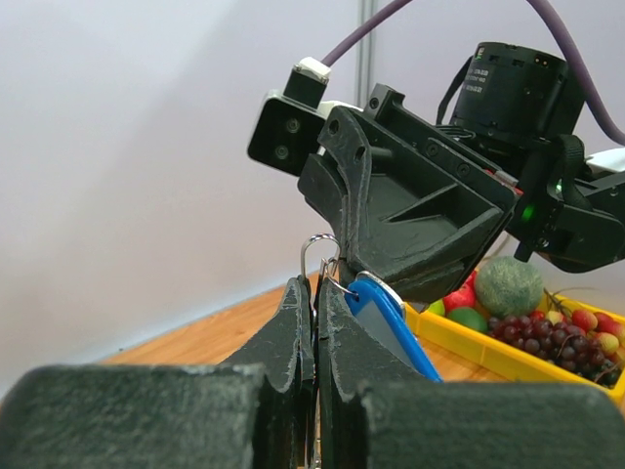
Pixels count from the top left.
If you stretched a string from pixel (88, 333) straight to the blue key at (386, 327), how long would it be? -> about 72.3 cm
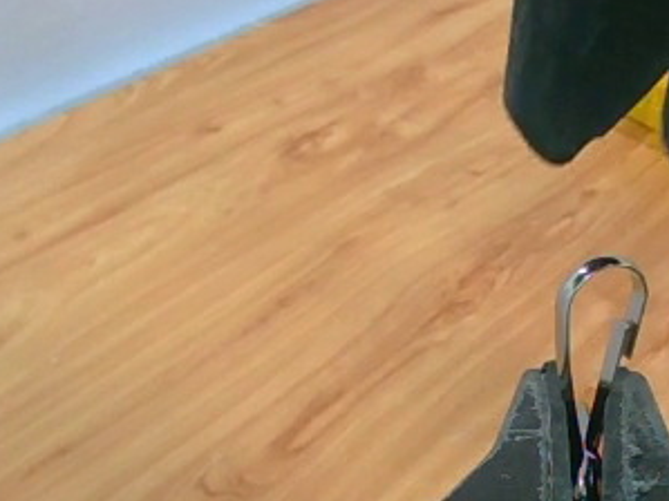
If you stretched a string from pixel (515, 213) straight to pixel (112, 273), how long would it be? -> about 25.6 cm
